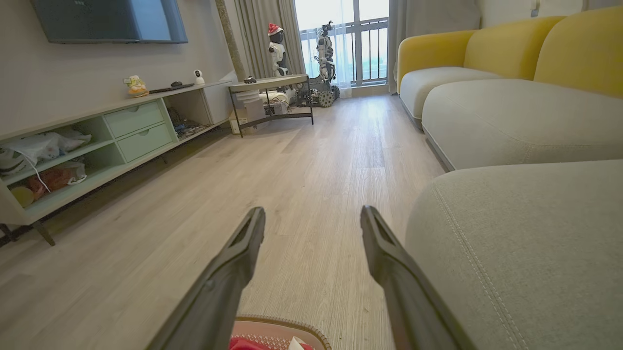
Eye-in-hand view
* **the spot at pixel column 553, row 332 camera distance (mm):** 212
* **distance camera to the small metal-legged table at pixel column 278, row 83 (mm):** 2154
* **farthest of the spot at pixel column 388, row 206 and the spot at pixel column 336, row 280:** spot at pixel column 388, row 206
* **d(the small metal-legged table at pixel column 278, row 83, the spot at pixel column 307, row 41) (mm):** 1786
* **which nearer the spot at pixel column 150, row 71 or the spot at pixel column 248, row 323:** spot at pixel column 248, row 323
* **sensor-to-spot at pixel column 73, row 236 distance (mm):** 1165
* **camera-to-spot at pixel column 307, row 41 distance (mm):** 3512
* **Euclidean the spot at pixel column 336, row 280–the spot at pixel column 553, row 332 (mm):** 558
